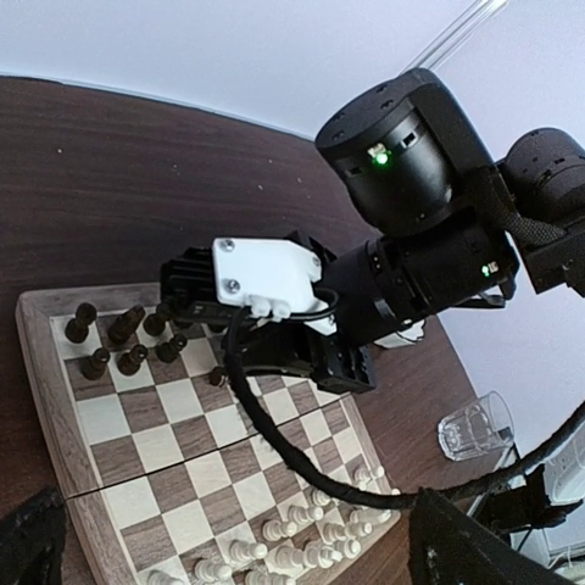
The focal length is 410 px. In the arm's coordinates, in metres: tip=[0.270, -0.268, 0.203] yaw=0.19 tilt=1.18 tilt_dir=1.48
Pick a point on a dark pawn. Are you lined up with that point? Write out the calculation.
Dark pawn: pixel (76, 332)
Where the gripper would land if lowered vertically: (82, 540)
Offset right in the image: about -0.031 m
Offset up in the image: about 0.130 m
Image right, in the arm's axes = (cos(yaw), sin(yaw)) = (cos(0.19), sin(0.19)) = (0.982, 0.189)
Image up, in the arm's axes = (-sin(yaw), cos(yaw)) = (-0.189, 0.982)
Move = offset right * image right + offset up * image up = -0.031 * (0.982, 0.189) + 0.130 * (-0.189, 0.982) = (-0.055, 0.122) m
Target = tip + move = (0.270, -0.268) + (-0.055, 0.122) = (0.215, -0.146) m
Length of the move = sqrt((-0.055)^2 + 0.122^2) = 0.134 m
Lined up (within 0.02 m)? 0.134 >= 0.02, so no
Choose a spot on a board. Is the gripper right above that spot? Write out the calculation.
Board: pixel (168, 475)
Where the gripper would land if lowered vertically: (82, 540)
Offset right in the image: about 0.053 m
Offset up in the image: about 0.052 m
Image right, in the arm's axes = (cos(yaw), sin(yaw)) = (cos(0.19), sin(0.19)) = (0.982, 0.189)
Image up, in the arm's axes = (-sin(yaw), cos(yaw)) = (-0.189, 0.982)
Move = offset right * image right + offset up * image up = 0.053 * (0.982, 0.189) + 0.052 * (-0.189, 0.982) = (0.042, 0.061) m
Target = tip + move = (0.270, -0.268) + (0.042, 0.061) = (0.312, -0.207) m
Length of the move = sqrt(0.042^2 + 0.061^2) = 0.074 m
Lined up (within 0.02 m)? 0.074 >= 0.02, so no
